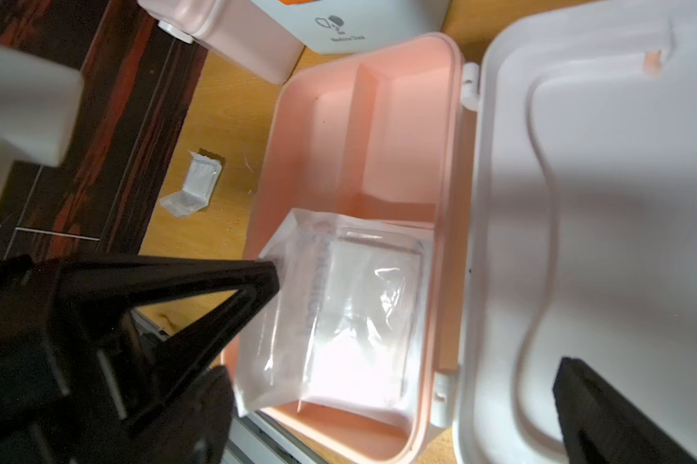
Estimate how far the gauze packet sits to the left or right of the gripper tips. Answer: Roughly 0.022 m left for the gauze packet.
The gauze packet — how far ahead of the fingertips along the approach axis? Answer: Still 0.067 m.
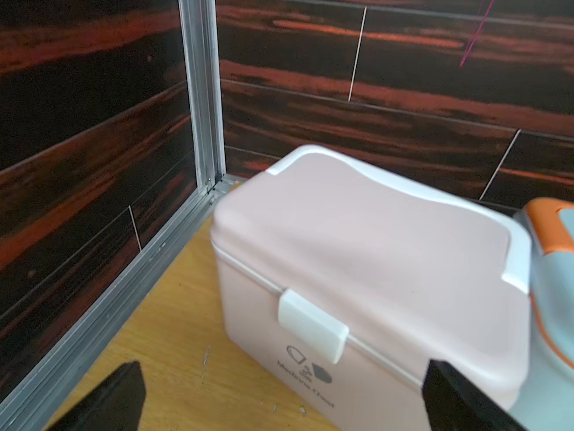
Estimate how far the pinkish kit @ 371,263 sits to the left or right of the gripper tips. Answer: Roughly 0.059 m right for the pinkish kit @ 371,263.
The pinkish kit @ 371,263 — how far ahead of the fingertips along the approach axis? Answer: Still 0.089 m.
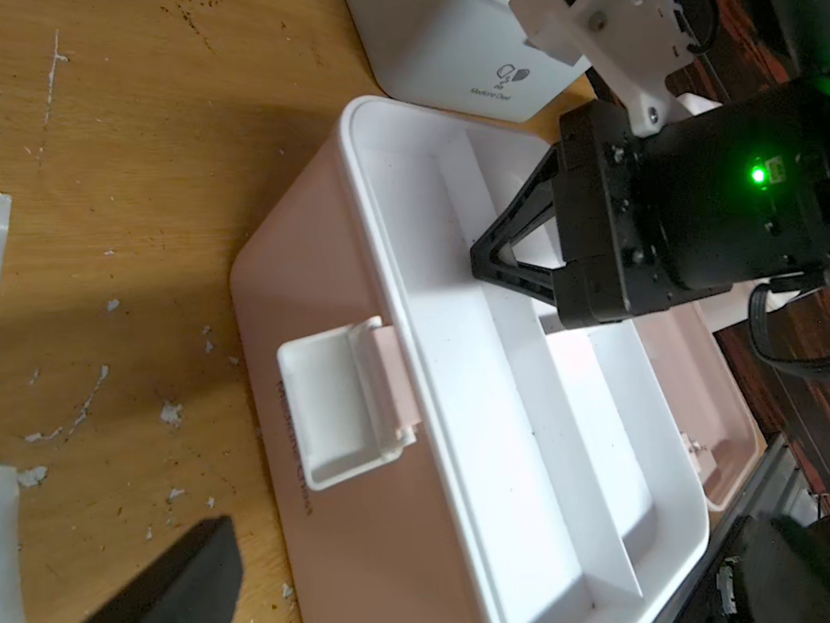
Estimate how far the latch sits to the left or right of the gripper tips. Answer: Roughly 0.046 m left for the latch.
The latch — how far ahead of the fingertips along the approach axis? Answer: Still 0.068 m.
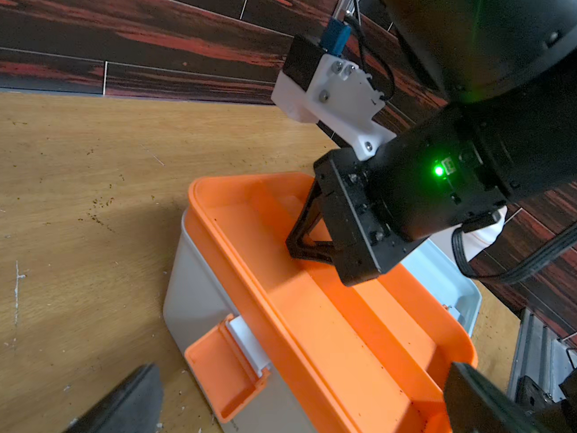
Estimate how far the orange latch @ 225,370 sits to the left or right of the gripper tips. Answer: Roughly 0.043 m left for the orange latch @ 225,370.
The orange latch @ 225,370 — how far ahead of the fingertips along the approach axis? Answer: Still 0.056 m.
